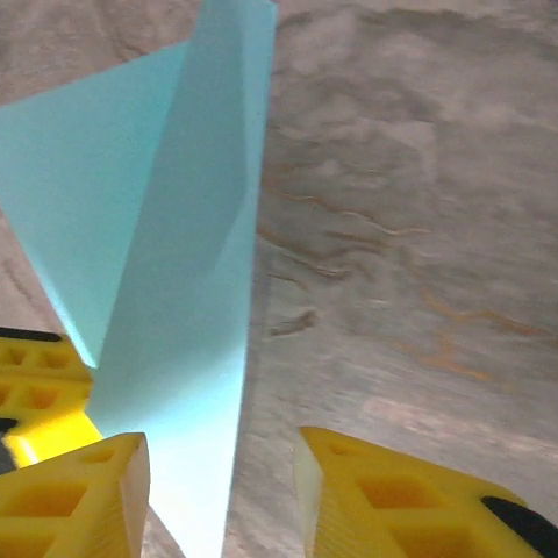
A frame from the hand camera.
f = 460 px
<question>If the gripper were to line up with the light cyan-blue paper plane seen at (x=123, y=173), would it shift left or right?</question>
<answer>left</answer>
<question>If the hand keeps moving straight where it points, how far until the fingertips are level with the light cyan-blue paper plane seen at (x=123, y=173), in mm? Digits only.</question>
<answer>45</answer>
